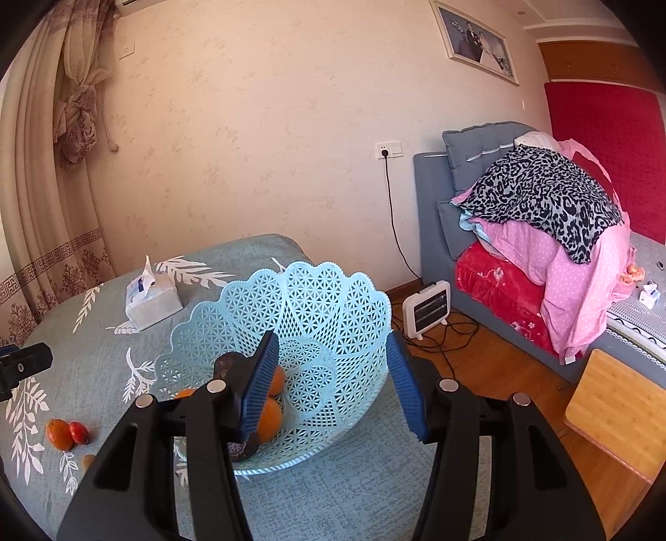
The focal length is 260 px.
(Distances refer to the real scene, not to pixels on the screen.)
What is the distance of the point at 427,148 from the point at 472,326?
1075 millimetres

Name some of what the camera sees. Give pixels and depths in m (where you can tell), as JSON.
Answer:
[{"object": "blue basket", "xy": [333, 308], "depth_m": 0.252}, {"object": "leopard-print cloth", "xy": [545, 196]}]

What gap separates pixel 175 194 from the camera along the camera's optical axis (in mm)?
967

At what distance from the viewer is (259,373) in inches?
3.44

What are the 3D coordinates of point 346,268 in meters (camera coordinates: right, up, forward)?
(0.090, 0.026, 1.406)

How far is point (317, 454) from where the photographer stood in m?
0.147

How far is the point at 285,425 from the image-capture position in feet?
0.566

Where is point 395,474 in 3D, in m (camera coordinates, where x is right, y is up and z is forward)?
(0.041, -0.127, 0.121)

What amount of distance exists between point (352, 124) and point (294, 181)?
43.1cm

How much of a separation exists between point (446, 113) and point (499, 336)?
139.4 centimetres

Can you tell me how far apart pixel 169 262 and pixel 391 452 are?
56.8 centimetres

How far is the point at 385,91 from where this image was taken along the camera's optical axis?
1144mm

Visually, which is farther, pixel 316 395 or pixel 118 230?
pixel 118 230

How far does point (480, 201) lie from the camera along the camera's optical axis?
1117 mm

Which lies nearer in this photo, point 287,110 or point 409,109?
point 287,110

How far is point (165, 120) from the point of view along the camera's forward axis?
825 millimetres

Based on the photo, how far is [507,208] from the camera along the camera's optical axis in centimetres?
97.5
